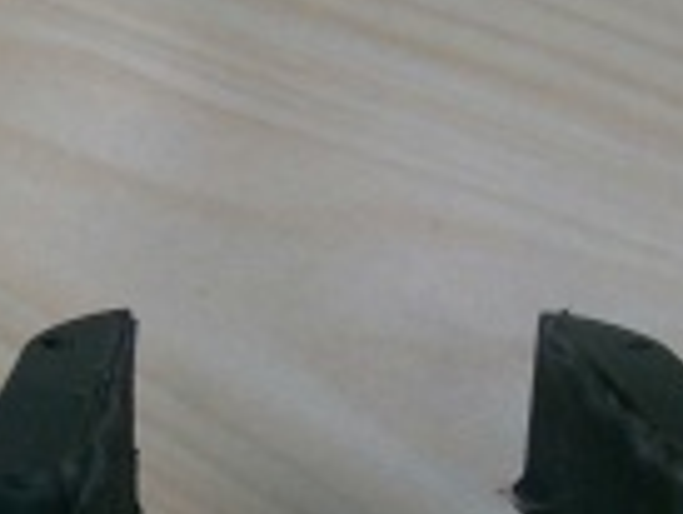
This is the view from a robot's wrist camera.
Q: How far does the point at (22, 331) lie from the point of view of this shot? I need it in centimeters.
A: The camera is 14.4 cm from the point at (22, 331).
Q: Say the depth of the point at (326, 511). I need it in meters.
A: Somewhere near 0.131 m.
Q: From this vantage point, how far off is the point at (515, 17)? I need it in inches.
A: The point at (515, 17) sits about 6.7 in away.
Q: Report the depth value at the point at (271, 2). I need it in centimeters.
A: That's 17.2 cm.
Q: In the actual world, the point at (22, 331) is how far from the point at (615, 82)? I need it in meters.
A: The distance is about 0.092 m.
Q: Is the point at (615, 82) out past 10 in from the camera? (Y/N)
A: N
